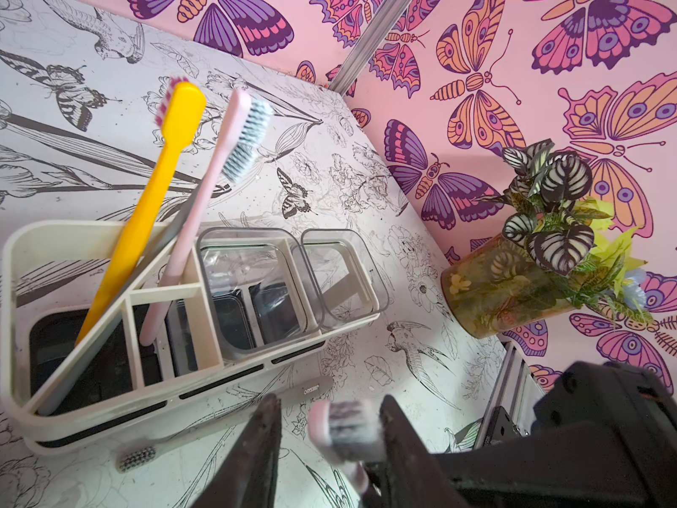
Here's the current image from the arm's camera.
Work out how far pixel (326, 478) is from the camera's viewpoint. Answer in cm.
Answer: approx. 25.4 centimeters
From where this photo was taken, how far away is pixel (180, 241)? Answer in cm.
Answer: approx. 15.1 centimeters
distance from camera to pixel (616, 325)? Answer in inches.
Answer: approx. 21.4 inches
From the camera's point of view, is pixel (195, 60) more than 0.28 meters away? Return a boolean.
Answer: true
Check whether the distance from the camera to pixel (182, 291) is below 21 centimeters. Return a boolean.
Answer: true
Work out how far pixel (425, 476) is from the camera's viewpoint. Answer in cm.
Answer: approx. 6.3 centimeters
